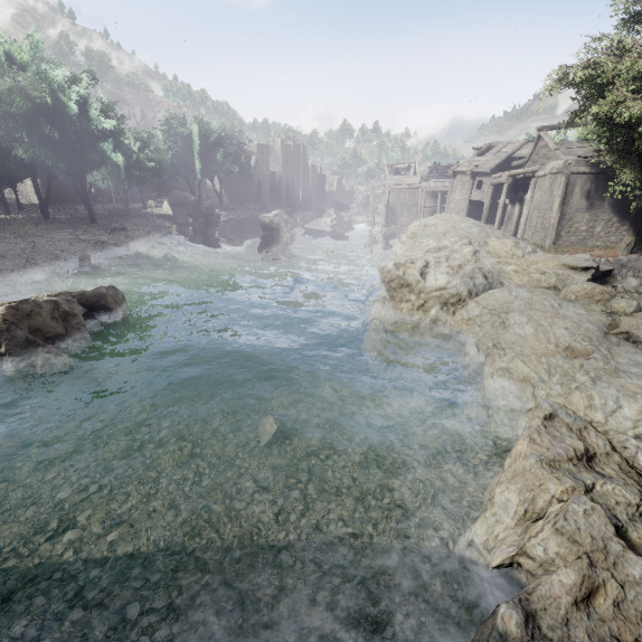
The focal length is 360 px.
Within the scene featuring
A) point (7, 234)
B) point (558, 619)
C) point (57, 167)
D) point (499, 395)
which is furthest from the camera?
point (57, 167)

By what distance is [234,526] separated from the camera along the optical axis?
6.26 metres

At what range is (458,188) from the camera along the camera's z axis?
38316 millimetres

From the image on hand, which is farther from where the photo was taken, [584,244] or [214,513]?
[584,244]

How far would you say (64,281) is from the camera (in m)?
18.0

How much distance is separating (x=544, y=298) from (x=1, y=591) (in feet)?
45.6

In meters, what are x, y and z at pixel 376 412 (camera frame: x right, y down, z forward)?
(1.72, 2.75, 11.01)

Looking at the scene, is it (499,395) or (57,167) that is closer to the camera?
(499,395)

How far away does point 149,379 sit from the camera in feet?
36.1

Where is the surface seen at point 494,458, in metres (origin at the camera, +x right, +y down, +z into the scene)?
(3.66, 2.85, 7.48)

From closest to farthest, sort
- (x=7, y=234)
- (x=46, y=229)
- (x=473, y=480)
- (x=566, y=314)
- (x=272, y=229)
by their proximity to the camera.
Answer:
(x=473, y=480) < (x=566, y=314) < (x=7, y=234) < (x=46, y=229) < (x=272, y=229)

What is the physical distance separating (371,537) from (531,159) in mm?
32351

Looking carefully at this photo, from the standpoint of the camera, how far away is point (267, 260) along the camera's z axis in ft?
97.1

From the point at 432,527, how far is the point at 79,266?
21.6 meters

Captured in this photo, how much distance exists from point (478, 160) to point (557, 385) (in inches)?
1468

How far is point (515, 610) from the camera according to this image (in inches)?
130

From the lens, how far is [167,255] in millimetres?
23702

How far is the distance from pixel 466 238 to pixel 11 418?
696 inches

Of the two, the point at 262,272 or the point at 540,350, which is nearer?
the point at 540,350

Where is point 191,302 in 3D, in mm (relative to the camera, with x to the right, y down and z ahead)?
(-6434, -983, 18202)

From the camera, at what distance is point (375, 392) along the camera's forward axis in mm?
11811

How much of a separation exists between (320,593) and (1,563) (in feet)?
16.3

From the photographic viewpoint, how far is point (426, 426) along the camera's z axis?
28.6 ft
